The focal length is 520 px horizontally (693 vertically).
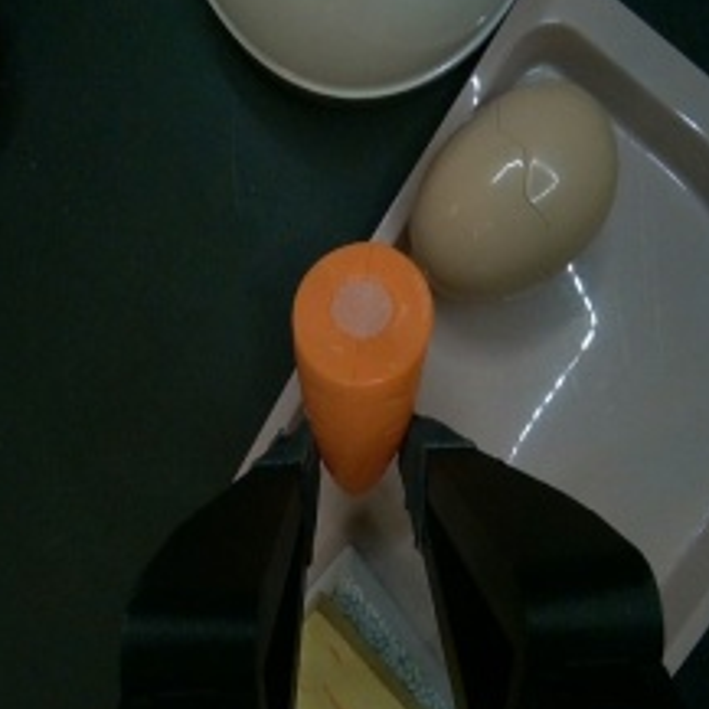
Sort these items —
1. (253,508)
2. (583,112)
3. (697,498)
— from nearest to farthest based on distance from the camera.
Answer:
1. (253,508)
2. (583,112)
3. (697,498)

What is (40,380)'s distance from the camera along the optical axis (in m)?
0.17

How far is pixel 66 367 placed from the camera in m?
0.17

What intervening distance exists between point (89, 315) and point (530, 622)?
0.15 meters

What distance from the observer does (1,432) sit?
16.8cm

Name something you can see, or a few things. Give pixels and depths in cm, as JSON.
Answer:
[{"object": "cream egg", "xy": [517, 184], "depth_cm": 13.2}, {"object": "pale rectangular tray", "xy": [615, 354], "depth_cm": 16.2}]

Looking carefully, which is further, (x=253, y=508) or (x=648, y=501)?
(x=648, y=501)

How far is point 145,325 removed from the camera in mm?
166

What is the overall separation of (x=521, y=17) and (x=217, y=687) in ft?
0.50

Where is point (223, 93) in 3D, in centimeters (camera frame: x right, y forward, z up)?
(-4.2, 16.5, 6.3)

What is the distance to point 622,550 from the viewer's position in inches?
3.08

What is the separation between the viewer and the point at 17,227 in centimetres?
16.7

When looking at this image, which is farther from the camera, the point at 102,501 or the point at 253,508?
the point at 102,501

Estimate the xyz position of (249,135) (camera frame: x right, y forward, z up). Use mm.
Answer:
(-34, 165, 53)

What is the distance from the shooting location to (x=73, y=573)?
0.17m

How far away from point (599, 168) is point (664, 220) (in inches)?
1.65

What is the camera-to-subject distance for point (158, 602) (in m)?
0.07

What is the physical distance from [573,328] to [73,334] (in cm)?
16.2
